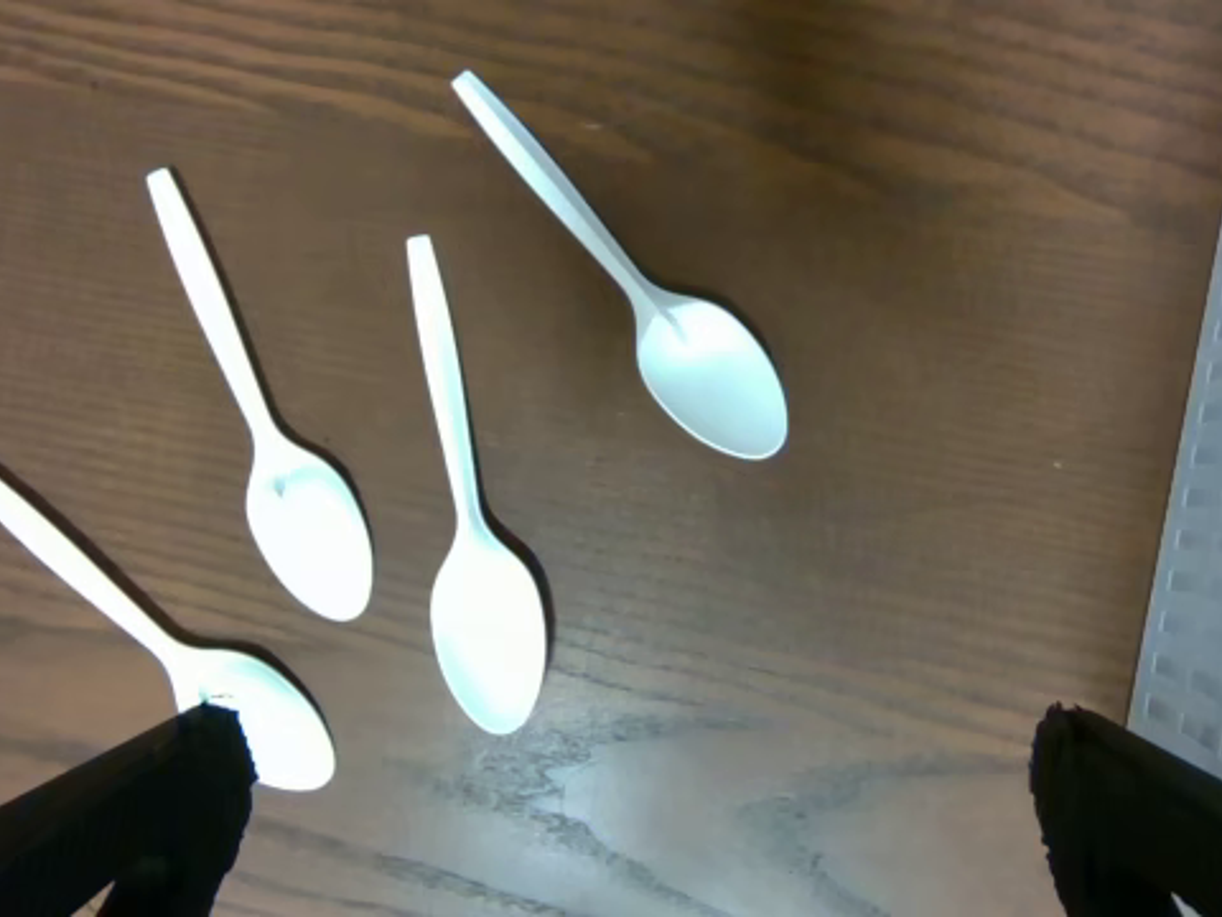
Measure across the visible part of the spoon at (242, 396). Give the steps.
Actual size ≈ 14.5 cm
Edges: (168, 247), (354, 618)
Size in the image = √((354 − 168)² + (618 − 247)²) = 415 px
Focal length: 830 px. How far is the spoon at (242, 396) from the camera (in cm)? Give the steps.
Distance from the camera = focal length × actual size ÷ size in the image = 830 × 14.5 ÷ 415 = 29.0 cm
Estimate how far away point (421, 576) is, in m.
0.282
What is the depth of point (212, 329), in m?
0.285
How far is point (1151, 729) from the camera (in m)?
0.256
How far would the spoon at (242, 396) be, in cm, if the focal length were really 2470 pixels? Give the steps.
Distance from the camera = focal length × actual size ÷ size in the image = 2470 × 14.5 ÷ 415 = 86.3 cm
